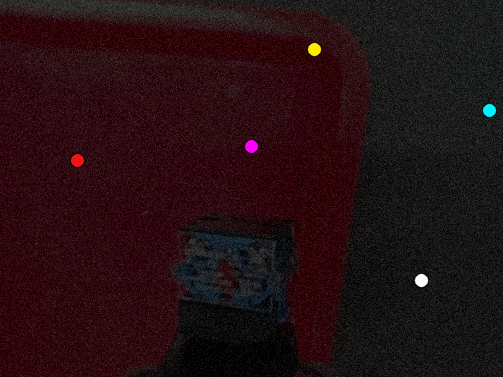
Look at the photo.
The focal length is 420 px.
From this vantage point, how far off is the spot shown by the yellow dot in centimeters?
22.2 centimeters
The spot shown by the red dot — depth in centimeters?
26.2 centimeters
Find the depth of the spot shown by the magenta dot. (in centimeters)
25.7 centimeters
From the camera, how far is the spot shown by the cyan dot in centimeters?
25.1 centimeters
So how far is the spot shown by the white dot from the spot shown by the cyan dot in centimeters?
11.9 centimeters
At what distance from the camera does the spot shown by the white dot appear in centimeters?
28.2 centimeters
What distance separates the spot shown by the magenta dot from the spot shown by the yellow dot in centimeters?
6.8 centimeters
